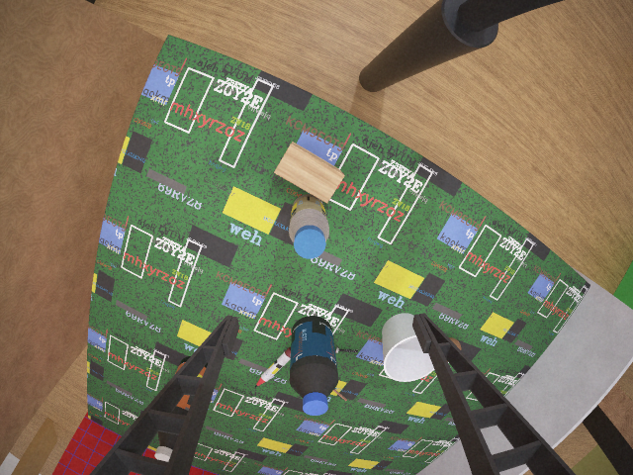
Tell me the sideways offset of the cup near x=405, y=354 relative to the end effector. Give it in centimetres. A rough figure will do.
right by 14 centimetres
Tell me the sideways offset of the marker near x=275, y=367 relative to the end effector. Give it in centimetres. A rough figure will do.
left by 7 centimetres
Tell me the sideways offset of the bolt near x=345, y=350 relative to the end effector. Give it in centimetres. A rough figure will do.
right by 4 centimetres
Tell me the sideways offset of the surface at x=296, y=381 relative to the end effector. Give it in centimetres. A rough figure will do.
left by 3 centimetres
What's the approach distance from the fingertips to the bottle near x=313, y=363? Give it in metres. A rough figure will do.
0.18 metres
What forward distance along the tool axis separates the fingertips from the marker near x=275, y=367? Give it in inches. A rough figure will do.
11 inches
